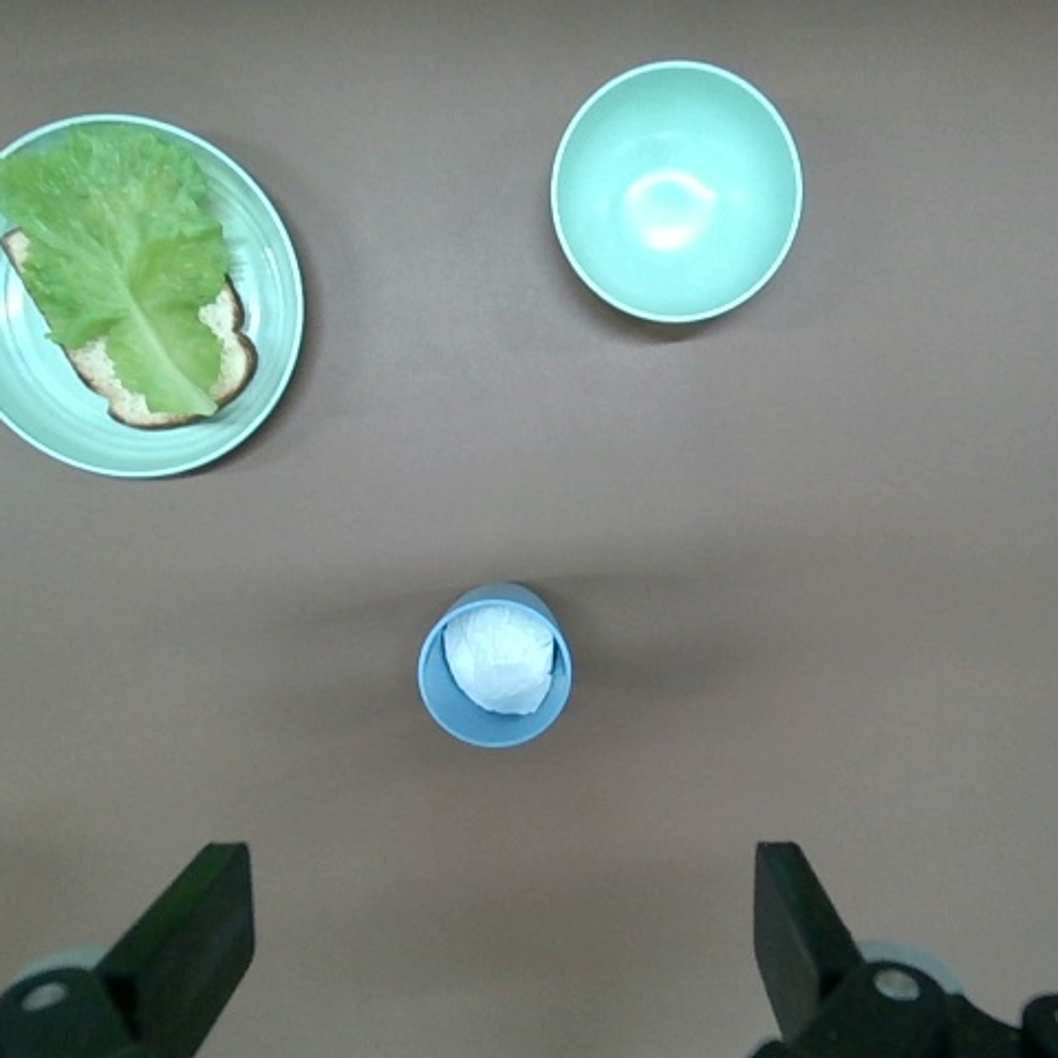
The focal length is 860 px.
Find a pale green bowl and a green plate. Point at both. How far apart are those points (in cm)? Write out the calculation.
Pale green bowl: pixel (677, 175), depth ≈ 49.5 cm
Green plate: pixel (20, 373), depth ≈ 49.8 cm
Difference in the image plane ≈ 40.2 cm
Depth difference = 49.8 - 49.5 = 0.3 cm
Distance = √(difference in the image plane² + depth difference²) = √(40.2² + 0.3²) = 40.2 cm
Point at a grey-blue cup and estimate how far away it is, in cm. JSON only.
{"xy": [488, 728], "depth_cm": 46.5}
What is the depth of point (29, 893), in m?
0.56
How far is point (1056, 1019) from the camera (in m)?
0.10
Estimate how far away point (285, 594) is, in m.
0.54
